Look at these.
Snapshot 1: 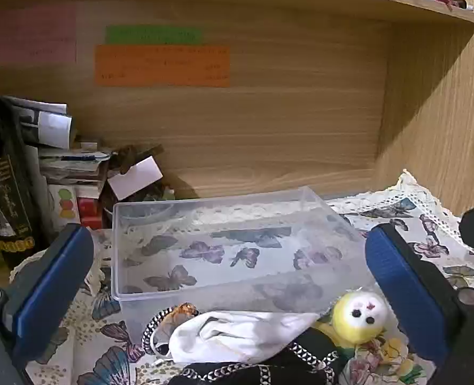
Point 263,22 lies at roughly 46.7 cm from the camera.
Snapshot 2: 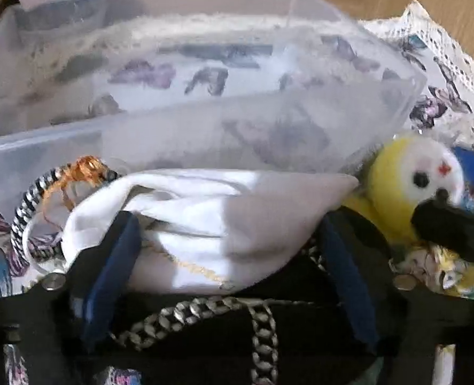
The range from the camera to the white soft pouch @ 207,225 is 11.1 cm.
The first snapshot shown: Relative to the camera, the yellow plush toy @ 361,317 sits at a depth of 25.3 cm.
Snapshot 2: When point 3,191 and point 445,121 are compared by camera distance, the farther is point 445,121.
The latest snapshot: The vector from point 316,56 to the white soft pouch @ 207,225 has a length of 22.5 cm.
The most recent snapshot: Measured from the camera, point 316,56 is 27.2 cm away.
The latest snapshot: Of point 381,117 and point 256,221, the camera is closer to point 256,221.
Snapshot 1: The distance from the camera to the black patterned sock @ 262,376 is 20.9 cm.
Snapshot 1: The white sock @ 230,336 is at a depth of 24.9 cm.
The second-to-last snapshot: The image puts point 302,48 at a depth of 50.5 cm.
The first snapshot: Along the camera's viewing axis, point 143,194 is 46.1 cm out.
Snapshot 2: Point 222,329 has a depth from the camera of 9.4 cm.
